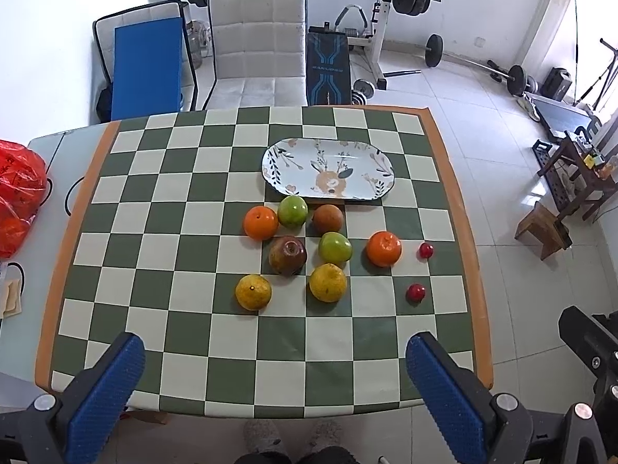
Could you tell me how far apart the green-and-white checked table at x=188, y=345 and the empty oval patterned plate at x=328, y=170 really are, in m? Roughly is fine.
0.45 m.
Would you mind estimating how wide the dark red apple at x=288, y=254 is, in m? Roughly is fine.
0.07 m.
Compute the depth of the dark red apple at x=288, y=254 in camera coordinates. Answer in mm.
529 mm.
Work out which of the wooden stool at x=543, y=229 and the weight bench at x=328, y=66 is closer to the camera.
The wooden stool.
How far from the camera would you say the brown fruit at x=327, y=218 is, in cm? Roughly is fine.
56 cm.
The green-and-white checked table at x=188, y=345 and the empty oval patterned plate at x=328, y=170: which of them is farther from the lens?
The empty oval patterned plate.
